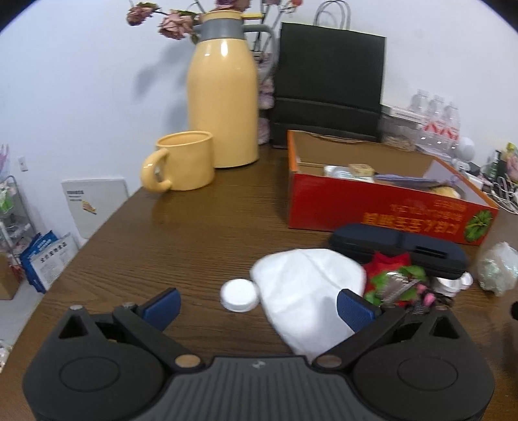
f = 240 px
Prompt: Which is farther from the spot the photo was taken from, the dark blue case or the yellow jug?
Response: yellow jug

Prompt: Tell me how far into the scene the white cloth sits, measured from the camera. Report lengths in m.
Response: 0.182

Prompt: Estimate depth: the white cap. Report lengths in m.
Response: 0.195

Prompt: Is the white cap more than 0.01 m in width? Yes or no?
Response: Yes.

Prompt: Say the depth of the red cardboard box. Report lengths in m.
Response: 0.256

